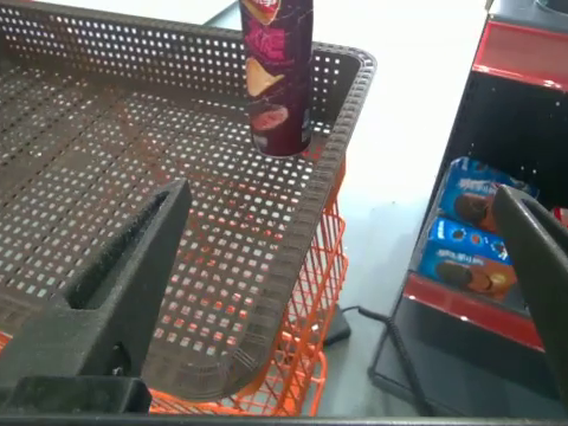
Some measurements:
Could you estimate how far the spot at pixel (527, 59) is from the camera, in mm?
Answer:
305 mm
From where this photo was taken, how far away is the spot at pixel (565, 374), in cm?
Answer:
8.6 cm
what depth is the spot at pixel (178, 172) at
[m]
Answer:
0.415 m
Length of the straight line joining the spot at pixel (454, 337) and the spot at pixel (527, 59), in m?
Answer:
0.872 m
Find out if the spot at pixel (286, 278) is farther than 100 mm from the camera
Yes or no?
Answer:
yes
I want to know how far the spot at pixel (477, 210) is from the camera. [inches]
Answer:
25.8 in
